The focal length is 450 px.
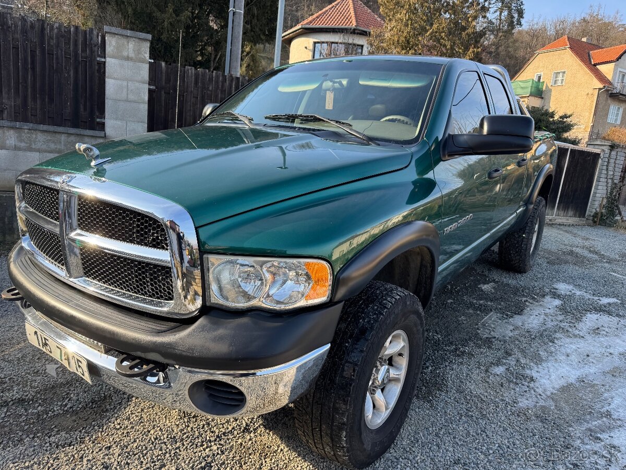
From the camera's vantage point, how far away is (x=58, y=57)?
19.2 feet

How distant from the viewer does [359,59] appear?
3092 mm

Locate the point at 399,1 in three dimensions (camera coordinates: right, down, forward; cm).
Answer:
(378, -1023, 1950)

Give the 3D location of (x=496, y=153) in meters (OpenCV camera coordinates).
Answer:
(1.03, -0.46, 2.50)

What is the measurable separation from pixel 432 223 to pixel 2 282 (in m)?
3.59

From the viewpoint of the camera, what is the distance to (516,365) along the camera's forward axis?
3.03 metres

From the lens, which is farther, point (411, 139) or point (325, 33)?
point (325, 33)

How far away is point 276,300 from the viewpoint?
1517 mm

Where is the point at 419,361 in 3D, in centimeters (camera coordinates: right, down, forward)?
(53, 63, 222)

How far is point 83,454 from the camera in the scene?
78.2 inches

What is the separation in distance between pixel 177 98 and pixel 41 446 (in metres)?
5.71

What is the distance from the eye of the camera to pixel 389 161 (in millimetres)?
2113

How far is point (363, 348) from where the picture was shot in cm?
171

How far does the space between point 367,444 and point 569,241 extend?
282 inches

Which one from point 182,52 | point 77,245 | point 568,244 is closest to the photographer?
point 77,245

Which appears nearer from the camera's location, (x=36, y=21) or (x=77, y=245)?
(x=77, y=245)

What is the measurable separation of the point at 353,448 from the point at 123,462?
1.02m

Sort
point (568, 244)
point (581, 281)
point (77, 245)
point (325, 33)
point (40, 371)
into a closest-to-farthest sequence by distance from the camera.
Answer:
point (77, 245) → point (40, 371) → point (581, 281) → point (568, 244) → point (325, 33)

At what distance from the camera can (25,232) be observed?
2209 mm

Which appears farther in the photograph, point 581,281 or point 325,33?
point 325,33

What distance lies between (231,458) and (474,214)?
6.71 ft

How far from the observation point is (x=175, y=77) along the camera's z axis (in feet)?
22.4

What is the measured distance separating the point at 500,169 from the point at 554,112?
69.4ft
